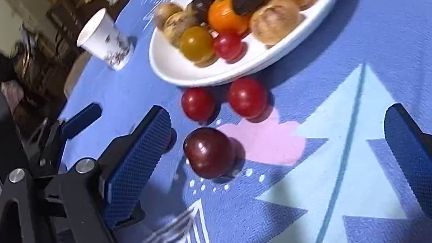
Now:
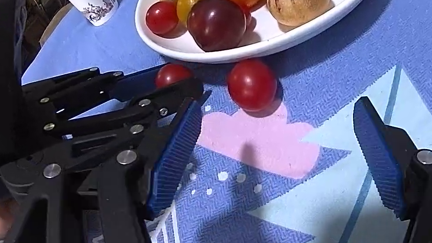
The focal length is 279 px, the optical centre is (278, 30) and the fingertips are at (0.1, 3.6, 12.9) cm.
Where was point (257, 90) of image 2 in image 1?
[251, 101]
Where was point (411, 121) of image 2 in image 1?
[377, 107]
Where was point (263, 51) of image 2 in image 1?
[251, 69]
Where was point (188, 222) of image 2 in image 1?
[211, 214]
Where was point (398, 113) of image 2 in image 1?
[365, 103]
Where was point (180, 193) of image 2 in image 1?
[203, 192]
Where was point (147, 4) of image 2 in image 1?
[158, 45]
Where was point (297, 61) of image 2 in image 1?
[282, 73]
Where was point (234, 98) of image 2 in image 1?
[235, 110]
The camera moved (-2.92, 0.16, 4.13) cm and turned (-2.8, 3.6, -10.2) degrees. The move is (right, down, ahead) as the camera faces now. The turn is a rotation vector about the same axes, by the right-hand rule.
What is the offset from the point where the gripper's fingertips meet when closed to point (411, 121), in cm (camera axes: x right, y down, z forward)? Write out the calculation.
In image 1: (377, 107)
Lens distortion: too large to triangulate
Depth: about 13.7 cm
Right of the camera: about 7.4 cm
Down from the camera: about 5.1 cm
Offset = (right, down, depth) - fingertips = (7.4, 5.1, 13.7) - (0.1, 3.6, 12.9) = (7.3, 1.5, 0.8) cm
If I closed now, would that point be between the fingertips? no
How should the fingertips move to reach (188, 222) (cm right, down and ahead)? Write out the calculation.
In image 1: (211, 214)
Lens distortion: too large to triangulate
Depth: about 13.2 cm
Right of the camera: about -5.5 cm
Down from the camera: about 11.6 cm
Offset = (right, down, depth) - fingertips = (-5.5, 11.6, 13.2) - (0.1, 3.6, 12.9) = (-5.6, 8.0, 0.3) cm
If I closed now, would that point be between the fingertips? no
